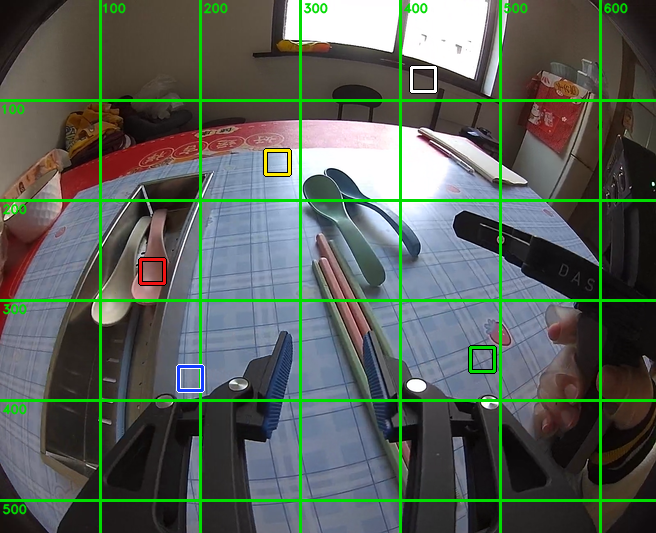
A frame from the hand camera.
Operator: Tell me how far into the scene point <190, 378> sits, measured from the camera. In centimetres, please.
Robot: Approximately 13.3 cm.
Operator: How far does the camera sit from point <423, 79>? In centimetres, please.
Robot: Approximately 101.9 cm.
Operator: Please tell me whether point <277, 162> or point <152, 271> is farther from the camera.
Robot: Point <277, 162>.
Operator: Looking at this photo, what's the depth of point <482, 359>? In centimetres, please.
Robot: Approximately 15.6 cm.
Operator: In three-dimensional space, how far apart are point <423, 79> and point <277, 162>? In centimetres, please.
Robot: Approximately 129.8 cm.
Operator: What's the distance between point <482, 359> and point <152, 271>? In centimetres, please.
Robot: Approximately 26.6 cm.
